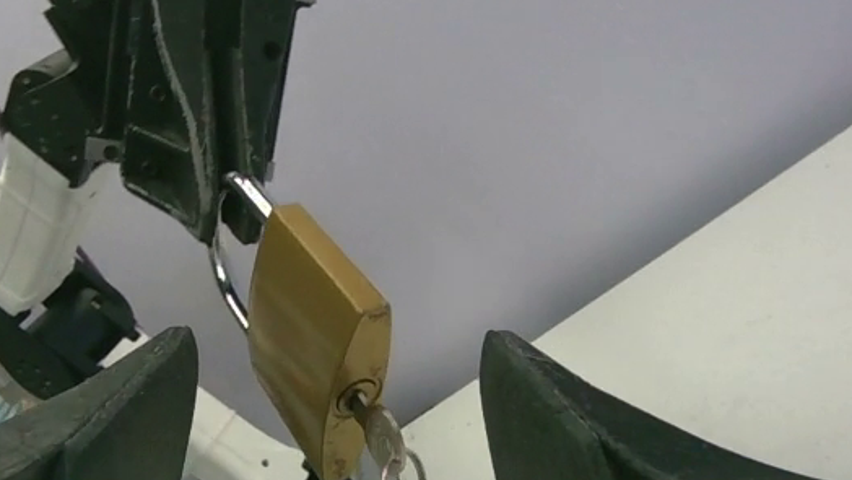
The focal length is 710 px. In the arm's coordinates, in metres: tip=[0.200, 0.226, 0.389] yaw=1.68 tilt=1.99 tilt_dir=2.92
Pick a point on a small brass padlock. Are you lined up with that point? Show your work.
Small brass padlock: at (314, 322)
Spot straight below the gripper: below the image
Error right in the image ≈ -0.011 m
Error up in the image ≈ 0.032 m
Image right, in the arm's axes = (cos(yaw), sin(yaw)) = (cos(1.68), sin(1.68)) = (-0.109, 0.994)
Image up, in the arm's axes = (-sin(yaw), cos(yaw)) = (-0.994, -0.109)
Move = error right × image right + error up × image up = -0.011 × (-0.109, 0.994) + 0.032 × (-0.994, -0.109) = (-0.031, -0.014) m
Target = tip + move = (0.200, 0.226) + (-0.031, -0.014) = (0.169, 0.212) m
Length of the move = √((-0.031)² + (-0.014)²) = 0.034 m
Lined up (within 0.02 m)? 0.034 ≥ 0.02, so no
